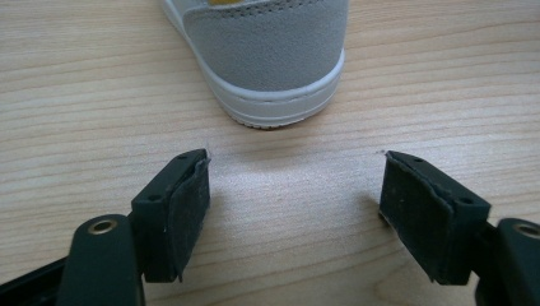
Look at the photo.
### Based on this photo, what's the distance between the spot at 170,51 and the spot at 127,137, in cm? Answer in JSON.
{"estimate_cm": 5.5}

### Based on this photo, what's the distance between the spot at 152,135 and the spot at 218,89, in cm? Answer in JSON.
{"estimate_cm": 3.7}

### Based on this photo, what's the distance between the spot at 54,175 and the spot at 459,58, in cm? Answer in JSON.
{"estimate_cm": 20.2}

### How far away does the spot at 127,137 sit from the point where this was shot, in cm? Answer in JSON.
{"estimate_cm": 12.1}

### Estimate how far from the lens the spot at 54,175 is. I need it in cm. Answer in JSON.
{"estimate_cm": 11.2}

